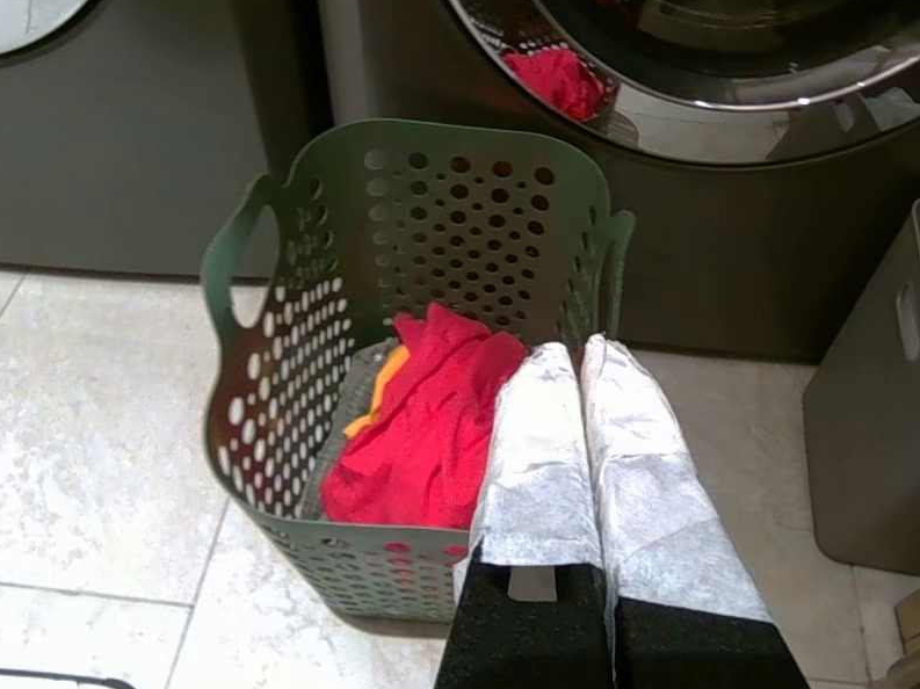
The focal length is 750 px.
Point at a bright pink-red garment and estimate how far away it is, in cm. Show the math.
Location: (551, 70)
Opposite edges: (535, 53), (596, 114)
Span in pixels = √((596 - 535)² + (114 - 53)²) = 86 px
Physical span ≈ 7.4 cm
Depth = focal length × physical span / span in pixels = 750 × 7.4 / 86 = 64.5 cm
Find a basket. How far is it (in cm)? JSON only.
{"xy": [433, 211], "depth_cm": 75.1}
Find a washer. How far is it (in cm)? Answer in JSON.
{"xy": [815, 99], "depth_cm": 62.6}
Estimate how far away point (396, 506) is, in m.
0.653
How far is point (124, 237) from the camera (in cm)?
87.3
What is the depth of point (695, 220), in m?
0.766
